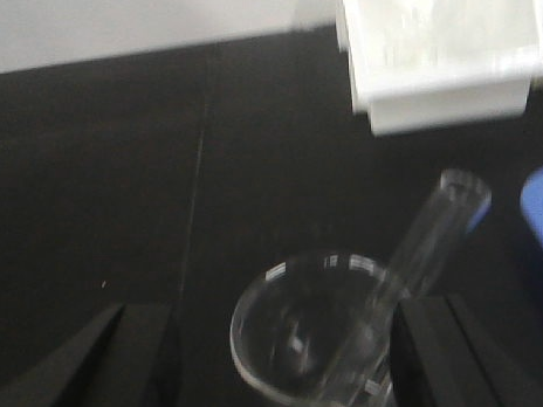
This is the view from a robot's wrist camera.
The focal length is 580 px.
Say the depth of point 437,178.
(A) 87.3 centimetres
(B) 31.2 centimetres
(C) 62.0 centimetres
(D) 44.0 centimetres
(D) 44.0 centimetres
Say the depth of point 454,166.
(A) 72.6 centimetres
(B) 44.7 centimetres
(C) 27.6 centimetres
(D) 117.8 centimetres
(B) 44.7 centimetres
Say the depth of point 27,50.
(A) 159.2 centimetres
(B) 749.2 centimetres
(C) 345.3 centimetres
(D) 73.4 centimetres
(D) 73.4 centimetres
